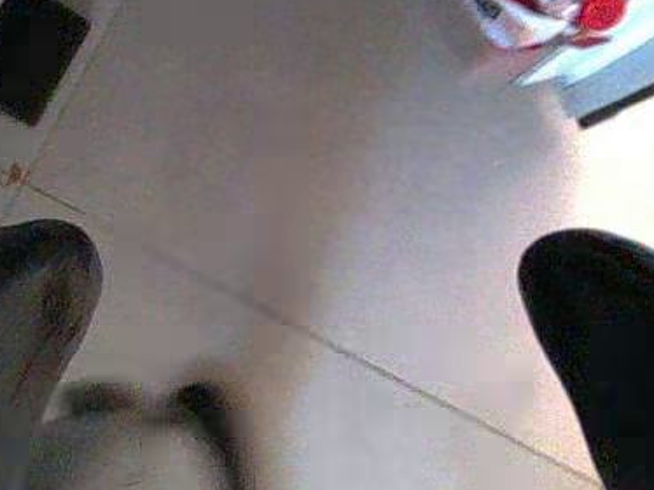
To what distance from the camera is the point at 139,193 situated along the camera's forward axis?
64.0 cm

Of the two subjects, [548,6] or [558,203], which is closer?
[548,6]

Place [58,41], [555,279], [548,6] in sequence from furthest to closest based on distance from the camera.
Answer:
[58,41] → [548,6] → [555,279]

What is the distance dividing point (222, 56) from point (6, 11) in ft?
0.67

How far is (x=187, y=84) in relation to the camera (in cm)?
64.3

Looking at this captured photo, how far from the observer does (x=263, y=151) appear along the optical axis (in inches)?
25.51

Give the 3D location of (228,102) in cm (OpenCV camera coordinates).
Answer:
(-9.3, -13.4, 64.5)

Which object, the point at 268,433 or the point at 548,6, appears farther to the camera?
the point at 268,433

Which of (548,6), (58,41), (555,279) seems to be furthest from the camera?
(58,41)

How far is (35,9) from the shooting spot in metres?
0.60

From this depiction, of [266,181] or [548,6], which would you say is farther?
[266,181]

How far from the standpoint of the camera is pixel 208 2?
645 millimetres

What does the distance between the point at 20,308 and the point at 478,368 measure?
0.62m

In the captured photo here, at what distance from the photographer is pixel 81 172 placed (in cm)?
63.7

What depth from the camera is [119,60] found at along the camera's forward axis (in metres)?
0.64

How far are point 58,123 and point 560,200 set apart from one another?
47.4 centimetres

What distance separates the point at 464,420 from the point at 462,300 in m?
0.11

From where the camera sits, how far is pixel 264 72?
64.8cm

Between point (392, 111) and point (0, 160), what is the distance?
1.228 feet

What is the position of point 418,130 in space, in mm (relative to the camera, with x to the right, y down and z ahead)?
(85, -108, 662)

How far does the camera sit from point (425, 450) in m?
0.66

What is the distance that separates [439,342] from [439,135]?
0.19 m

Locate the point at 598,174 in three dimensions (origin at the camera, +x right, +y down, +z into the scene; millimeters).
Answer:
(249, -66, 668)
